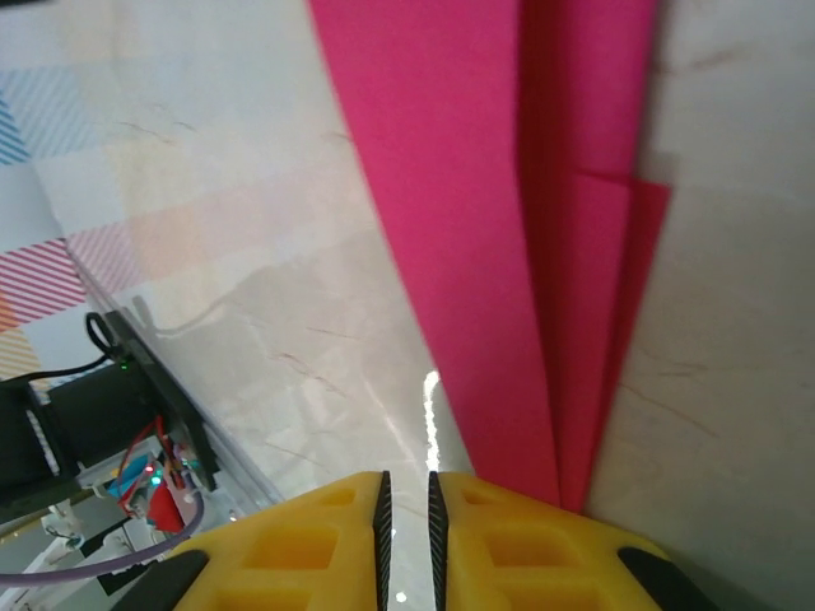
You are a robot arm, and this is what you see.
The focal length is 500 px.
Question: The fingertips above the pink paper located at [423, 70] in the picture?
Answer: No.

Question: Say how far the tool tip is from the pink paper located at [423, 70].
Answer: 72 millimeters.

